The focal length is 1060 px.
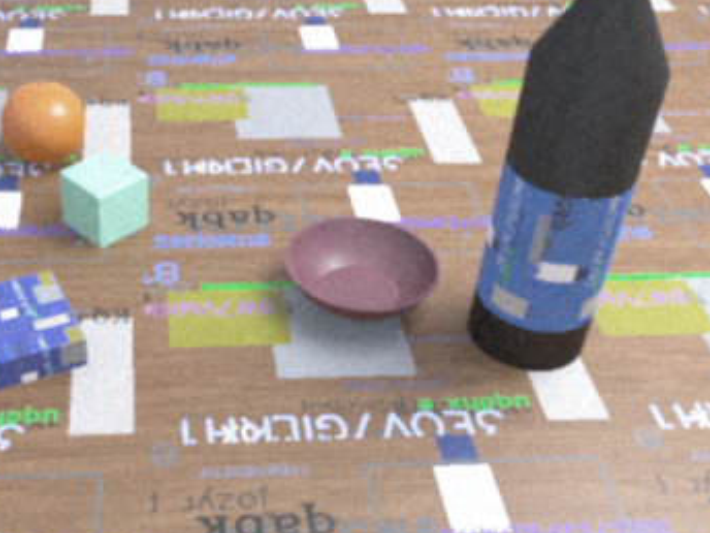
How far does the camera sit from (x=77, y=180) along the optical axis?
0.857m

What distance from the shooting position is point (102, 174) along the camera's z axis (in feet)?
2.846

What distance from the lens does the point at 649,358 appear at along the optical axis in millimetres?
841

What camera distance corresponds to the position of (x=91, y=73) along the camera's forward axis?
1111mm

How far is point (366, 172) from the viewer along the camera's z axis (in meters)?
1.008

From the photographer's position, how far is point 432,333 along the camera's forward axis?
2.740ft

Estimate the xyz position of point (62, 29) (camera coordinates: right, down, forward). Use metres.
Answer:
(-0.337, -0.274, 1.186)

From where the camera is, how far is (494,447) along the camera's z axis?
29.46 inches

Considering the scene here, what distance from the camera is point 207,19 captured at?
1240mm

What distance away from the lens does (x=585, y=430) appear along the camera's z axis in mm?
772
